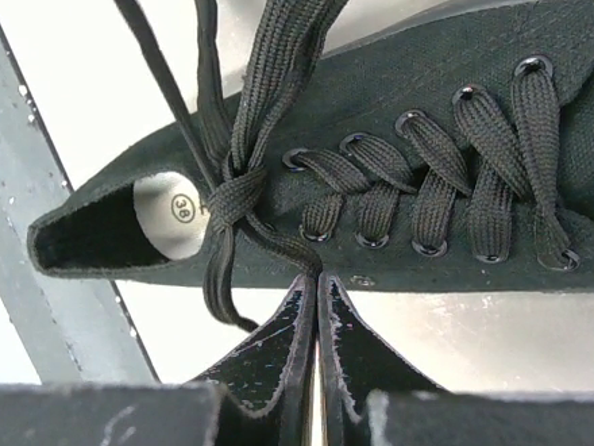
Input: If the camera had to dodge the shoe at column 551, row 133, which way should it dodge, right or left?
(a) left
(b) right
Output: (a) left
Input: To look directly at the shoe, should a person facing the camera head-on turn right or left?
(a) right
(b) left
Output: (b) left
